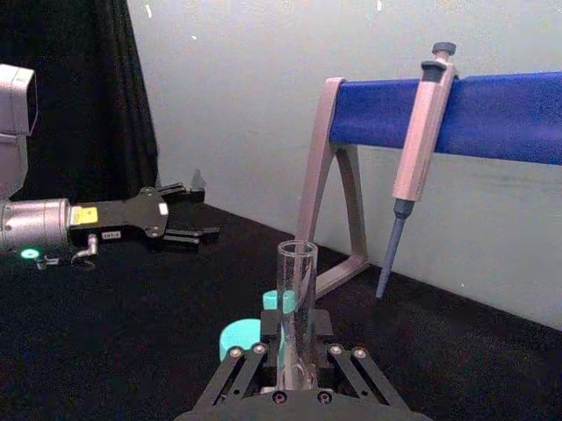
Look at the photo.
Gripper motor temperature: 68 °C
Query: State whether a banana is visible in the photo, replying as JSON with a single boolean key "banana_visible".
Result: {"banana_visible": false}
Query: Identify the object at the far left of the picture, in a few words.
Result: A robot arm with a gripper
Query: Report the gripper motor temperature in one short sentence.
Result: The gripper motor temperature is 68 °C.
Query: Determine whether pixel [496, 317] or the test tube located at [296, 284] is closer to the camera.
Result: The test tube located at [296, 284]
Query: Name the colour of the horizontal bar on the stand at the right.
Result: Blue
